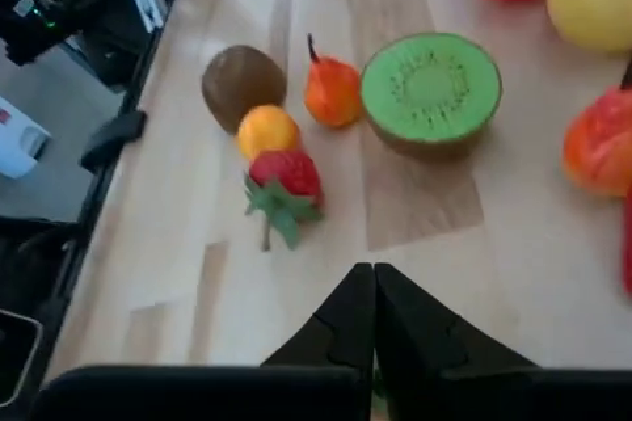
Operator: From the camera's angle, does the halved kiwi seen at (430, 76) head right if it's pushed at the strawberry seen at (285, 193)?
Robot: No
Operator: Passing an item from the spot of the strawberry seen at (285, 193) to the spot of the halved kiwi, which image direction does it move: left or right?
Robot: Right
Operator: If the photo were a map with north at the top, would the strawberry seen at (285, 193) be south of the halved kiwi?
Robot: Yes
